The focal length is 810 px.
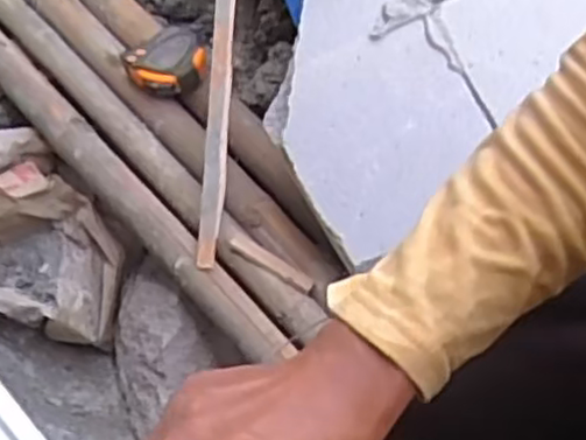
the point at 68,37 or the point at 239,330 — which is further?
the point at 68,37

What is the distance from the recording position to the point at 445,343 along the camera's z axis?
0.342m

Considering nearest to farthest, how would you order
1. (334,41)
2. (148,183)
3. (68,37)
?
1. (334,41)
2. (148,183)
3. (68,37)

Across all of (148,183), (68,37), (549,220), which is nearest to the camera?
(549,220)

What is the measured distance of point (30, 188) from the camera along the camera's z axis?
3.141 ft

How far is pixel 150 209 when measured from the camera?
2.980ft

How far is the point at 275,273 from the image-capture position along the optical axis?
0.877m

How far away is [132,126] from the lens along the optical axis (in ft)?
3.182

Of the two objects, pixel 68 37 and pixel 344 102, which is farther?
pixel 68 37

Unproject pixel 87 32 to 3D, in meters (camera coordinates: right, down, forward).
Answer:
(-0.264, -0.242, 1.039)

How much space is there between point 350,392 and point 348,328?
1.20 inches

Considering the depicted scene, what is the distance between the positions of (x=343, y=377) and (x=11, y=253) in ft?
2.569

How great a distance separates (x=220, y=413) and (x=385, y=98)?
21.12 inches

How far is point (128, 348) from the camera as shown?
96.9 cm

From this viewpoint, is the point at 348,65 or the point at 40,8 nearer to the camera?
the point at 348,65

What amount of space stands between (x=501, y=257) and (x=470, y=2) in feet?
1.710

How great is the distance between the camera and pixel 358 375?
33.7 centimetres

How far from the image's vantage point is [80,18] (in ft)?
3.449

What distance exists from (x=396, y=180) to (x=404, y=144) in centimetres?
3.7

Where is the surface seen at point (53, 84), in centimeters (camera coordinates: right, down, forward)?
(-29.6, -16.7, 99.8)

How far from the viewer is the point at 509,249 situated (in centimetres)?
35.5

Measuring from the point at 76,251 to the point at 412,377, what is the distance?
0.724 meters
